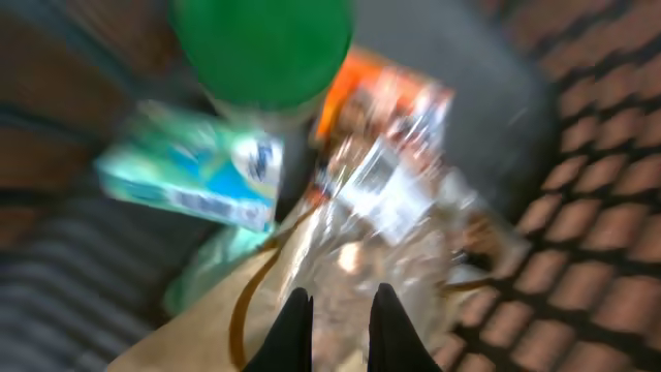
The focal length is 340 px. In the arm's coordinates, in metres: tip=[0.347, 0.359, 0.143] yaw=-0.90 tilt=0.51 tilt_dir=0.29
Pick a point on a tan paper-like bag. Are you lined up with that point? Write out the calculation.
Tan paper-like bag: at (207, 331)
Where the gripper would land: (299, 257)
Error right in the picture ~ -0.043 m
Error up in the picture ~ -0.032 m
Picture right, in the arm's axes = (cos(yaw), sin(yaw)) = (cos(-0.90), sin(-0.90)) = (0.622, -0.783)
Picture up, in the arm's axes = (-sin(yaw), cos(yaw)) = (0.783, 0.622)
Move = error right * picture right + error up * picture up = -0.043 * (0.622, -0.783) + (-0.032) * (0.783, 0.622) = (-0.052, 0.014) m
New position = tip + move = (0.347, 0.359) + (-0.052, 0.014) = (0.295, 0.373) m
Distance to move = sqrt((-0.052)**2 + 0.014**2) = 0.054 m
Lined up (within 0.02 m)? 0.054 >= 0.02, so no
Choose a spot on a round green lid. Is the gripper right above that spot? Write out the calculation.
Round green lid: at (262, 47)
Where the gripper would land: (299, 257)
Error right in the picture ~ -0.019 m
Error up in the picture ~ 0.088 m
Picture right, in the arm's axes = (cos(yaw), sin(yaw)) = (cos(-0.90), sin(-0.90)) = (0.622, -0.783)
Picture up, in the arm's axes = (-sin(yaw), cos(yaw)) = (0.783, 0.622)
Move = error right * picture right + error up * picture up = -0.019 * (0.622, -0.783) + 0.088 * (0.783, 0.622) = (0.057, 0.070) m
New position = tip + move = (0.347, 0.359) + (0.057, 0.070) = (0.404, 0.429) m
Distance to move = sqrt(0.057**2 + 0.070**2) = 0.090 m
Lined up (within 0.02 m)? 0.090 >= 0.02, so no
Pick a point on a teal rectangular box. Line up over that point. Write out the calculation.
Teal rectangular box: at (191, 169)
Where the gripper would land: (299, 257)
Error right in the picture ~ -0.052 m
Error up in the picture ~ 0.042 m
Picture right, in the arm's axes = (cos(yaw), sin(yaw)) = (cos(-0.90), sin(-0.90)) = (0.622, -0.783)
Picture up, in the arm's axes = (-sin(yaw), cos(yaw)) = (0.783, 0.622)
Move = error right * picture right + error up * picture up = -0.052 * (0.622, -0.783) + 0.042 * (0.783, 0.622) = (0.001, 0.067) m
New position = tip + move = (0.347, 0.359) + (0.001, 0.067) = (0.348, 0.426) m
Distance to move = sqrt(0.001**2 + 0.067**2) = 0.067 m
Lined up to begin with (within 0.02 m)? 0.067 >= 0.02, so no
